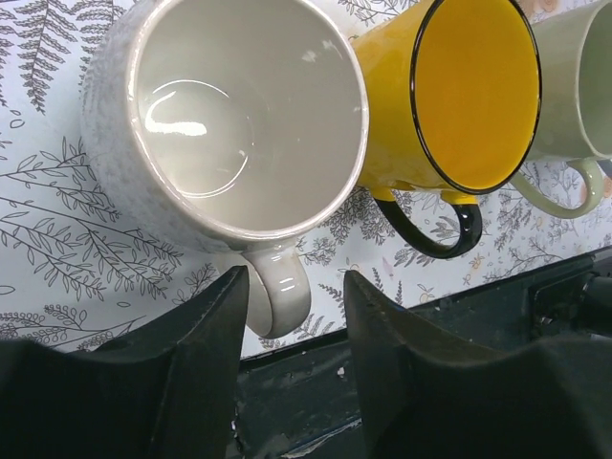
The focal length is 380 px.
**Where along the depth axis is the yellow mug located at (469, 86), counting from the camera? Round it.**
20 centimeters

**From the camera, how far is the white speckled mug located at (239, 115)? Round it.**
18 centimeters

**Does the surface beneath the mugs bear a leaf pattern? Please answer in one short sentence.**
Yes, the surface bears a pattern of leaves.

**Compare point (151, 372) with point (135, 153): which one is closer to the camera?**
Point (151, 372)

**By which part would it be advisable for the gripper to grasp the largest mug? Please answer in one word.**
Handle

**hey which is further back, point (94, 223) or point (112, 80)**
Point (94, 223)

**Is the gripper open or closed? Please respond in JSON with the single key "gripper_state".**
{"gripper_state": "open"}

